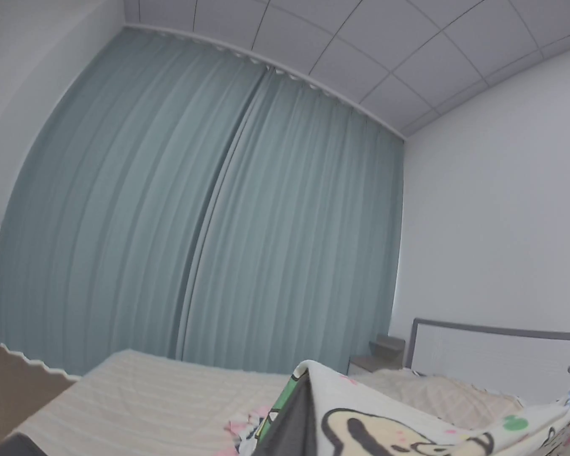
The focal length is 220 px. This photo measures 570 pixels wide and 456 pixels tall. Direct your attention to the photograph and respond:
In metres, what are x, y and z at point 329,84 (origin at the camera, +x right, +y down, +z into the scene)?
(0.402, -1.482, 2.032)

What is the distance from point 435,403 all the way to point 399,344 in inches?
34.68

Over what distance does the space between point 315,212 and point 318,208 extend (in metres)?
0.046

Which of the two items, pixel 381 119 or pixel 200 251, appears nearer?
pixel 200 251

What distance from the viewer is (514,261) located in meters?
0.881

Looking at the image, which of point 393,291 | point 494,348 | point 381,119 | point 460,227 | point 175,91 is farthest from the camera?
point 381,119

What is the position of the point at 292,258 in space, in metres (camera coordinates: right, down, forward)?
(0.052, 0.224, 1.607)

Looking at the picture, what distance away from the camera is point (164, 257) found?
1334 mm

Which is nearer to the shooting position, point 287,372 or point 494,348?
point 494,348

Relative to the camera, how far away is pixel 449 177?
5.231 feet

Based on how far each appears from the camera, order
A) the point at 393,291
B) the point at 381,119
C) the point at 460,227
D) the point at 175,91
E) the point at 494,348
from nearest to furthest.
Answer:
the point at 494,348
the point at 460,227
the point at 175,91
the point at 393,291
the point at 381,119

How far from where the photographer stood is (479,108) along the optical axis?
139.6 centimetres

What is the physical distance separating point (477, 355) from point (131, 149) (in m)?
2.688

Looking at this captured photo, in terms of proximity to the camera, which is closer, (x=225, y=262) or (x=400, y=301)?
(x=225, y=262)

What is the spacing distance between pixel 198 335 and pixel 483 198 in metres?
2.218

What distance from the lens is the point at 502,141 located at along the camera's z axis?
3.720ft

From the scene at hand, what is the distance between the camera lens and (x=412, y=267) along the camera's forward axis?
5.683ft

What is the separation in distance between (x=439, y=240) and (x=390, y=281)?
603mm

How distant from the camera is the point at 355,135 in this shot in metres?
2.106

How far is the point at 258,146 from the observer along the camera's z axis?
5.588ft

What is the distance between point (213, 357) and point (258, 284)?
0.574 metres

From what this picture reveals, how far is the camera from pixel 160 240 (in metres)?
1.350

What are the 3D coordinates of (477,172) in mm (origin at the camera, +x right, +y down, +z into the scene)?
(1485, -503, 1319)
